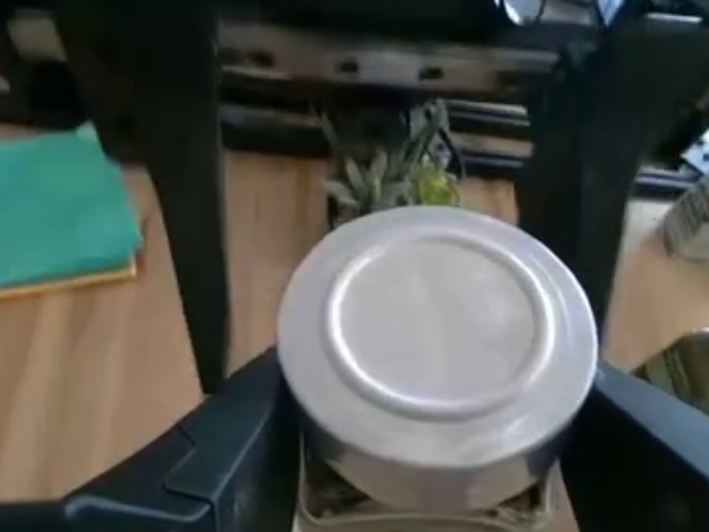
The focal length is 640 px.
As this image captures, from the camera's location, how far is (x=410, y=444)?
79 millimetres

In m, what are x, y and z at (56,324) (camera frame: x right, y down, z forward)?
(-0.200, 0.039, 0.431)

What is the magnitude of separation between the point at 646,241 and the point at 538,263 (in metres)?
0.491

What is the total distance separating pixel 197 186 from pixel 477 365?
6.5 centimetres

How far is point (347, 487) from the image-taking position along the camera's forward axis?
0.302 ft

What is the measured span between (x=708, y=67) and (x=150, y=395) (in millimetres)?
377

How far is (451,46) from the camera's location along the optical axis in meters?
0.148

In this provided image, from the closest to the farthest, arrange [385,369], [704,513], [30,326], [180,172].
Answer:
[704,513] → [385,369] → [180,172] → [30,326]

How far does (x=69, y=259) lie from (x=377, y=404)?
0.408 metres

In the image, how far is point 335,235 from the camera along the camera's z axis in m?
0.098

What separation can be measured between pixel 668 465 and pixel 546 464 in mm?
19

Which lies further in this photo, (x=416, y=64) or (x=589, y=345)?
(x=416, y=64)

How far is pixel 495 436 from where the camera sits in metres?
0.079

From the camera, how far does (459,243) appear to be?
0.096 m

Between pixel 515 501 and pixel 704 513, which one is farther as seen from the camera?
pixel 515 501

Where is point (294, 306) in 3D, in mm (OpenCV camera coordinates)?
(-9, 6, 92)

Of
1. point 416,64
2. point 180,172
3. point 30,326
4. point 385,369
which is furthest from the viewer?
point 30,326

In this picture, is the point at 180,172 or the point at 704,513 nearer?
the point at 704,513

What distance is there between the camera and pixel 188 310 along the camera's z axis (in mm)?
114

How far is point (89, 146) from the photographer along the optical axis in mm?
490

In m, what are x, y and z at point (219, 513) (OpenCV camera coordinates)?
(-0.013, 0.024, 0.061)

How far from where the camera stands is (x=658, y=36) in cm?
12.8

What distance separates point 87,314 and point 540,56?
1.232 feet
